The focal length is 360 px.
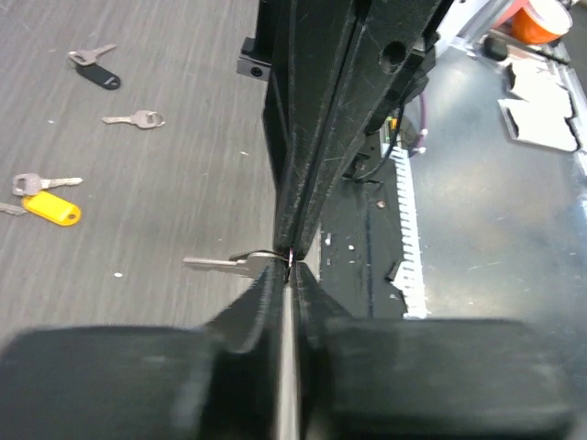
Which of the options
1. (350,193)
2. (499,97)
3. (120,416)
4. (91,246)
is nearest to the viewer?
(120,416)

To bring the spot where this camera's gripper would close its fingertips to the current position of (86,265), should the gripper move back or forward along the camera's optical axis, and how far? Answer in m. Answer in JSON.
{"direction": "forward", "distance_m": 0.158}

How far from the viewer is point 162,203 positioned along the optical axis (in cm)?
35.4

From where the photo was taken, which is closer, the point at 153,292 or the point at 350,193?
the point at 153,292

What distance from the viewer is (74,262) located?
1.003 feet

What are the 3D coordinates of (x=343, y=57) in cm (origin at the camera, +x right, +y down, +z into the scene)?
(1.6, -5.5, 11.9)

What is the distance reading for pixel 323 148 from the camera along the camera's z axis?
128 mm

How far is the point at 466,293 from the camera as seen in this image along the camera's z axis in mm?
429

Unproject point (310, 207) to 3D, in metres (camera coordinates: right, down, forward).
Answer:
(0.006, -0.005, 0.134)

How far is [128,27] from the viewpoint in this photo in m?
0.43

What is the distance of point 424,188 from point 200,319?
0.33 metres

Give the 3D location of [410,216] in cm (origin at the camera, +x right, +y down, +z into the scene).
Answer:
(14.6, -0.6, 45.2)

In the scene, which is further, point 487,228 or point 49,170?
point 487,228

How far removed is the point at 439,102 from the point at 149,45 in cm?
43.3

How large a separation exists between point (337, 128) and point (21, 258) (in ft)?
0.98

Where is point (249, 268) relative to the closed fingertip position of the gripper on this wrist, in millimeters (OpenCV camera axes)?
(-17, 3, 14)

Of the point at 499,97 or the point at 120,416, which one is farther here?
the point at 499,97

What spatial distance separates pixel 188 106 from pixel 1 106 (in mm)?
175

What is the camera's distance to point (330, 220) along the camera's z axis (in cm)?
41.2

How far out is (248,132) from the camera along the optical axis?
1.397 feet

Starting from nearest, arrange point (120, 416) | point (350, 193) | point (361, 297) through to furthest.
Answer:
point (120, 416) → point (361, 297) → point (350, 193)

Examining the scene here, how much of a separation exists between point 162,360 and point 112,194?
35.1 cm

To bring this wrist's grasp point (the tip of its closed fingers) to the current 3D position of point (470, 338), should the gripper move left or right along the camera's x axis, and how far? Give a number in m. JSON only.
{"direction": "right", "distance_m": 0.020}

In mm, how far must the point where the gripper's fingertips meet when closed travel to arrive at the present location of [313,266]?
234

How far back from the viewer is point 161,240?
1.112 ft

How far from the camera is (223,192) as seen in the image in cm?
38.2

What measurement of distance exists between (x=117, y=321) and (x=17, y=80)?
0.27 metres
